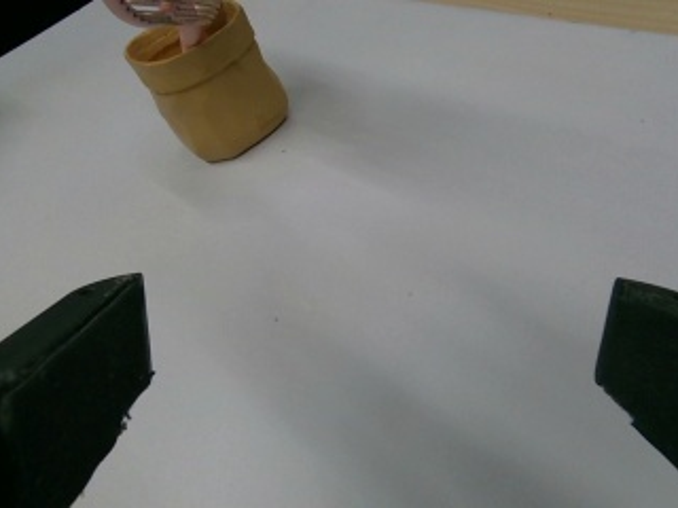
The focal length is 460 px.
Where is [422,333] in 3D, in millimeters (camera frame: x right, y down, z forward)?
(37, 35, 204)

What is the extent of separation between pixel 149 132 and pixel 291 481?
11.34 inches

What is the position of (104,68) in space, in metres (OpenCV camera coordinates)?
(-0.232, -0.184, 0.447)

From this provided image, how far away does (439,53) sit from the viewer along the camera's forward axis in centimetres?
33.3

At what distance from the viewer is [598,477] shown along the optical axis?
0.158 metres

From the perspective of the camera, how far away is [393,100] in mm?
312

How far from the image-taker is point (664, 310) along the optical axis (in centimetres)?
7.5

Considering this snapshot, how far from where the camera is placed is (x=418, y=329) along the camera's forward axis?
0.674 feet

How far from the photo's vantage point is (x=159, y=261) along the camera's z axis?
26.7 cm

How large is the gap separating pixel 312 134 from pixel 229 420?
7.51 inches

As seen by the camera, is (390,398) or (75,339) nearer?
(75,339)

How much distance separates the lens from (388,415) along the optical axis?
0.185 metres

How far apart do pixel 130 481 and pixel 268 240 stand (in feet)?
0.438

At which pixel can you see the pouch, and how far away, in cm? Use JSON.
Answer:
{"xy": [212, 92], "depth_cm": 27.2}

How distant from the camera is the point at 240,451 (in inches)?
7.46

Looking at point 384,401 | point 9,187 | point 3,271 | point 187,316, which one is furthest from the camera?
point 9,187

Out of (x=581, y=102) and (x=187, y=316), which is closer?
(x=187, y=316)

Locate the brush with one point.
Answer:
(174, 9)

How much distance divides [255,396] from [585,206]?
18.0cm
